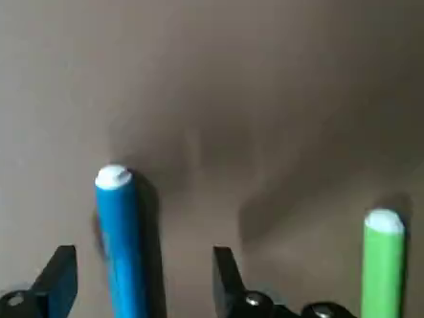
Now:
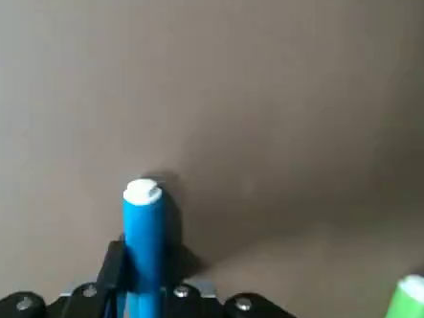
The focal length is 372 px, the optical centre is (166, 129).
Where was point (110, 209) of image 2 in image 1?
[70, 229]
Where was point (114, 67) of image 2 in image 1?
[29, 101]
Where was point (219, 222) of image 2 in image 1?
[173, 212]
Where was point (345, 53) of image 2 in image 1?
[230, 25]
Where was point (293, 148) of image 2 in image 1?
[215, 125]
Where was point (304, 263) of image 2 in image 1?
[265, 227]
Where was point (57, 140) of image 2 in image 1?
[2, 181]
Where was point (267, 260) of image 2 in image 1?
[230, 234]
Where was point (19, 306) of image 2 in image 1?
on the gripper
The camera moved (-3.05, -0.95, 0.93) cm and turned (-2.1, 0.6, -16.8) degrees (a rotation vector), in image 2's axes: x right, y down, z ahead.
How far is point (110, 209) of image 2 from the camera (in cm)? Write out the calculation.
In image 1: (70, 229)
Lens distortion: small
Without the rotation = (70, 229) rotated by (2.1, -0.6, 16.8) degrees = (44, 183)
Disparity in x = 44 - 110 = -66 px
Pixels from centre = 44 - 166 = -122 px
Depth = (focal length × move right - pixels from centre × move ahead) / disparity = (372 × (-3.05) - (-122) × 0.93) / (-66) = (-1134.6 - (-113.46)) / (-66) = -1021.14 / (-66) = 15.5 cm
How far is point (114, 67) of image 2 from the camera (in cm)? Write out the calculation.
In image 1: (29, 101)
Lens distortion: small
Without the rotation = (29, 101) rotated by (2.1, -0.6, 16.8) degrees = (40, 48)
Disparity in x = 40 - 114 = -74 px
Pixels from centre = 40 - 166 = -126 px
Depth = (focal length × move right - pixels from centre × move ahead) / disparity = (372 × (-3.05) - (-126) × 0.93) / (-74) = (-1134.6 - (-117.18)) / (-74) = -1017.42 / (-74) = 13.7 cm
